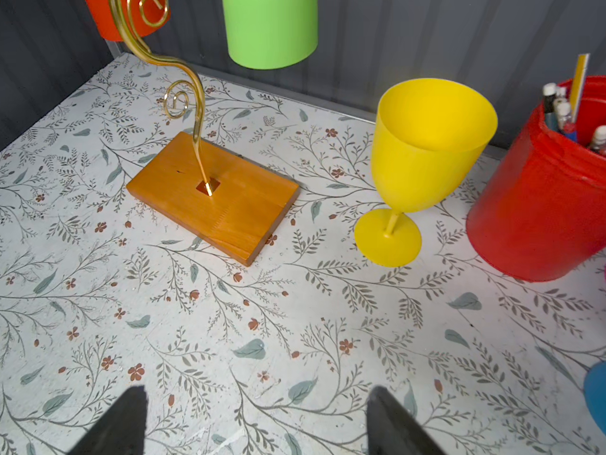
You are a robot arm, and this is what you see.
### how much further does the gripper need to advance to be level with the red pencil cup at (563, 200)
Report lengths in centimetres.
16.6 cm

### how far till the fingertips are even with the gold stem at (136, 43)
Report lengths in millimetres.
237 mm

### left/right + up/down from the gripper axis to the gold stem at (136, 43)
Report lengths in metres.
0.096 m to the left, 0.093 m up

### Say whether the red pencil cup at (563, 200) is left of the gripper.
No

